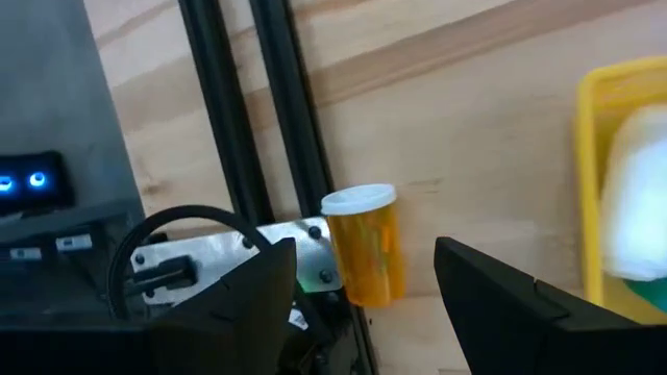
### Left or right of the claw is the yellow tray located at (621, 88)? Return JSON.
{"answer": "right"}

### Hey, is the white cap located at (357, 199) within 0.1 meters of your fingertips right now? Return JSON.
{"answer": true}

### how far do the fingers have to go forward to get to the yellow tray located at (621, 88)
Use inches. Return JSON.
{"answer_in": 3.2}

